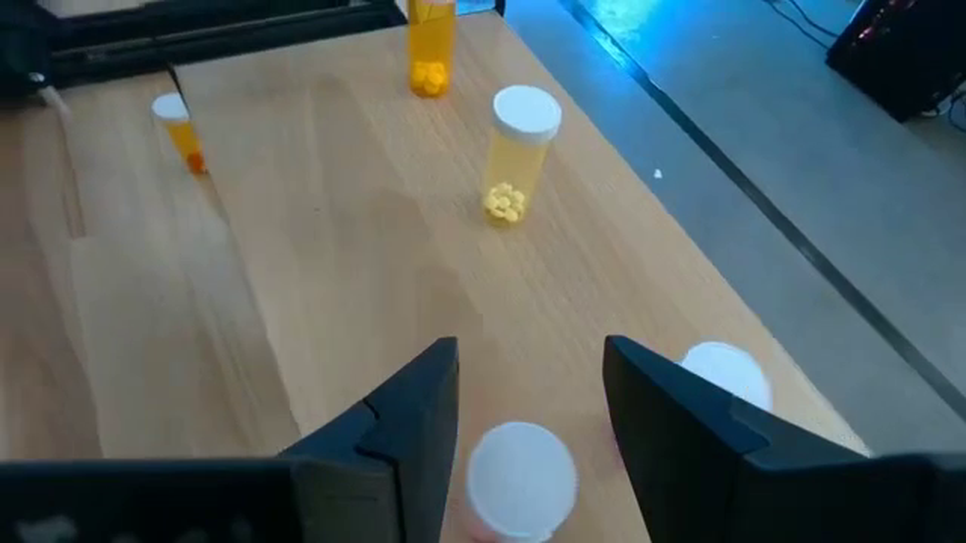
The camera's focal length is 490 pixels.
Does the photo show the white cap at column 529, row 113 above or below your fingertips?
The white cap at column 529, row 113 appears above the fingertips in the photo.

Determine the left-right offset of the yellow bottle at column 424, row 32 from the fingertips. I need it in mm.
45 mm left, more or less.

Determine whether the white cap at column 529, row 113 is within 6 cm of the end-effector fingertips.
nope

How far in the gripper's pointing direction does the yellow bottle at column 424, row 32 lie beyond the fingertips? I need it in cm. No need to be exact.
17 cm in the pointing direction.

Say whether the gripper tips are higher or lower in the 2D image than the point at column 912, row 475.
In the 2D image, the gripper tips appear higher than the point at column 912, row 475.

